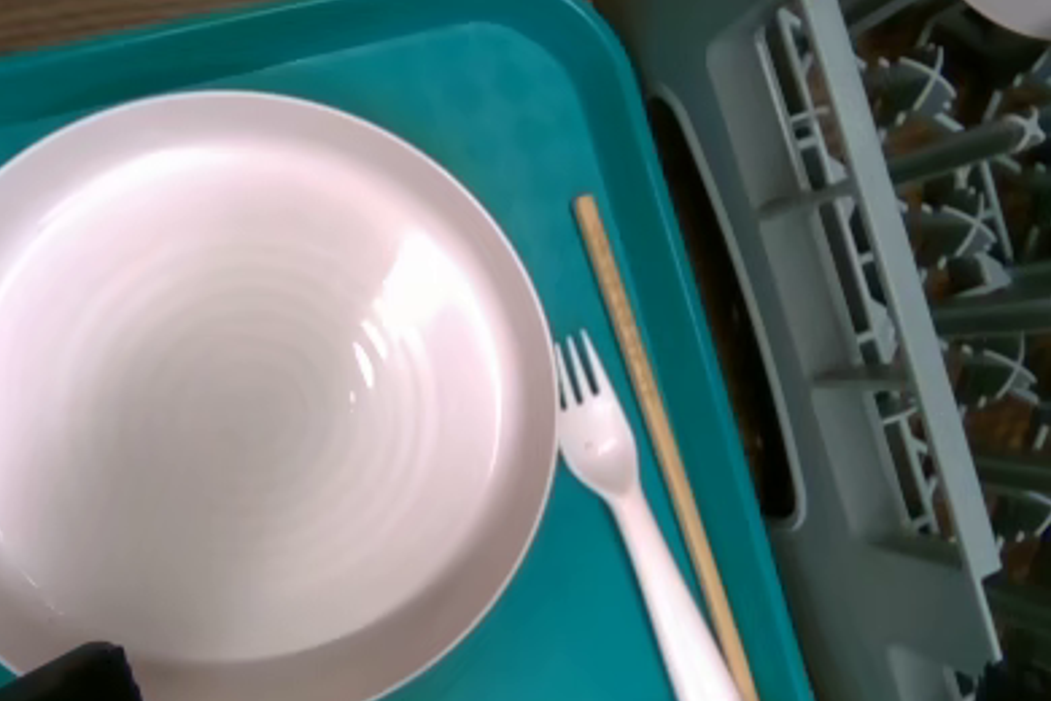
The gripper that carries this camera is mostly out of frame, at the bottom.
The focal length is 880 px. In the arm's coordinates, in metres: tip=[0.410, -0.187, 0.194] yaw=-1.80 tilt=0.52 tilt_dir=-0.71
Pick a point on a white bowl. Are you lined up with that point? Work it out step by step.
White bowl: at (216, 389)
Spot straight below the gripper: (397, 488)
Gap right in the picture ≈ -0.055 m
Gap up in the picture ≈ 0.031 m
Picture right, in the arm's axes = (cos(yaw), sin(yaw)) = (cos(-1.80), sin(-1.80)) = (-0.227, -0.974)
Picture up, in the arm's axes = (-sin(yaw), cos(yaw)) = (0.974, -0.227)
Move = gap right × picture right + gap up × picture up = -0.055 × (-0.227, -0.974) + 0.031 × (0.974, -0.227) = (0.043, 0.047) m
Goal = tip + move = (0.410, -0.187) + (0.043, 0.047) = (0.453, -0.140) m
Length of the move = √(0.043² + 0.047²) = 0.064 m
Lined up (within 0.02 m)? 0.064 ≥ 0.02, so no
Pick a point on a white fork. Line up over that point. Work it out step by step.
White fork: at (599, 451)
Spot straight below the gripper: (397, 488)
Gap right in the picture ≈ 0.065 m
Gap up in the picture ≈ 0.012 m
Picture right, in the arm's axes = (cos(yaw), sin(yaw)) = (cos(-1.80), sin(-1.80)) = (-0.227, -0.974)
Picture up, in the arm's axes = (-sin(yaw), cos(yaw)) = (0.974, -0.227)
Move = gap right × picture right + gap up × picture up = 0.065 × (-0.227, -0.974) + 0.012 × (0.974, -0.227) = (-0.003, -0.066) m
Goal = tip + move = (0.410, -0.187) + (-0.003, -0.066) = (0.407, -0.253) m
Length of the move = √((-0.003)² + (-0.066)²) = 0.066 m
Lined up before moving (within 0.02 m)? 0.066 ≥ 0.02, so no
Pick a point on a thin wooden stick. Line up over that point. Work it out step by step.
Thin wooden stick: at (594, 230)
Spot straight below the gripper: (397, 488)
Gap right in the picture ≈ 0.063 m
Gap up in the picture ≈ 0.086 m
Picture right, in the arm's axes = (cos(yaw), sin(yaw)) = (cos(-1.80), sin(-1.80)) = (-0.227, -0.974)
Picture up, in the arm's axes = (-sin(yaw), cos(yaw)) = (0.974, -0.227)
Move = gap right × picture right + gap up × picture up = 0.063 × (-0.227, -0.974) + 0.086 × (0.974, -0.227) = (0.069, -0.081) m
Goal = tip + move = (0.410, -0.187) + (0.069, -0.081) = (0.479, -0.268) m
Length of the move = √(0.069² + (-0.081)²) = 0.106 m
Lined up before moving (within 0.02 m)? 0.106 ≥ 0.02, so no
